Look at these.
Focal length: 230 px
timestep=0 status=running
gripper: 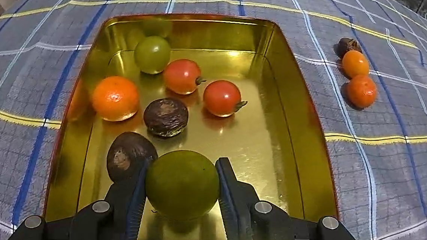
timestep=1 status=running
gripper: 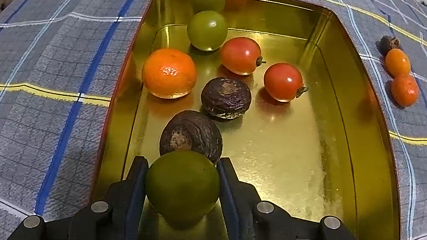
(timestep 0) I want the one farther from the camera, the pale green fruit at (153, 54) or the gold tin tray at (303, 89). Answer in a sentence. Out of the pale green fruit at (153, 54) and the gold tin tray at (303, 89), the one further from the camera is the pale green fruit.
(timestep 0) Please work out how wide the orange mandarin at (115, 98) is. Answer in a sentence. Side to side, the width of the orange mandarin at (115, 98) is about 0.040 m.
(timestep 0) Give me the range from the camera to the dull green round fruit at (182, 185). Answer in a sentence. The dull green round fruit at (182, 185) lies at roughly 0.100 m from the camera.
